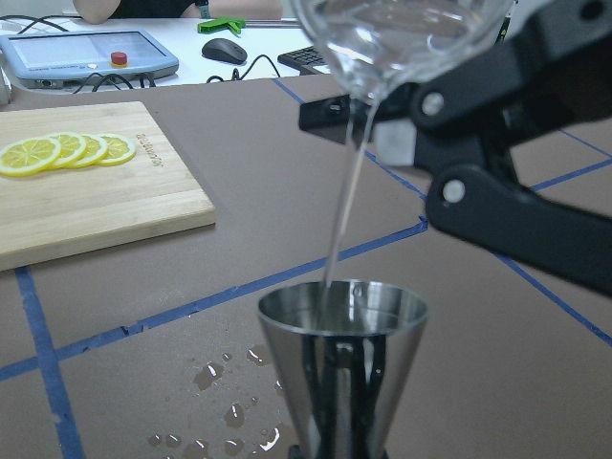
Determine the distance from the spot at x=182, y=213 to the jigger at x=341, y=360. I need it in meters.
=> 0.306 m or so.
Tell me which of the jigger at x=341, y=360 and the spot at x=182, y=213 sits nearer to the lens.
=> The jigger at x=341, y=360 is closer.
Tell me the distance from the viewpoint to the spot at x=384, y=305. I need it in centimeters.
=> About 15.7 cm from the camera.
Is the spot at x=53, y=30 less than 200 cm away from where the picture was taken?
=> Yes
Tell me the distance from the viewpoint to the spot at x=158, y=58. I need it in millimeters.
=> Estimated at 913 mm.
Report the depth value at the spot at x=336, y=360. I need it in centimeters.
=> Depth: 11.6 cm.
